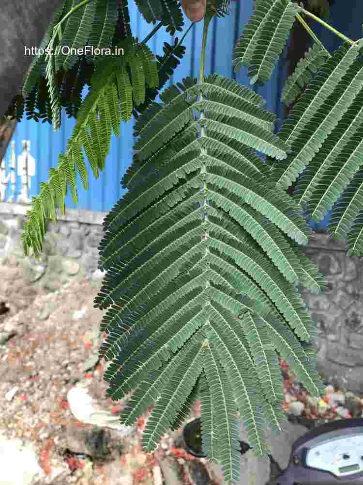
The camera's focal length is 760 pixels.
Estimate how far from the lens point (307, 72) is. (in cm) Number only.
113.8
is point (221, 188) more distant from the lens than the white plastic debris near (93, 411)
No
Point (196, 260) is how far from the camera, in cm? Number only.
107.9
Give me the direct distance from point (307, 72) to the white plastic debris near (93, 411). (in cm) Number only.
174.0
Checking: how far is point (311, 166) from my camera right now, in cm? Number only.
111.1
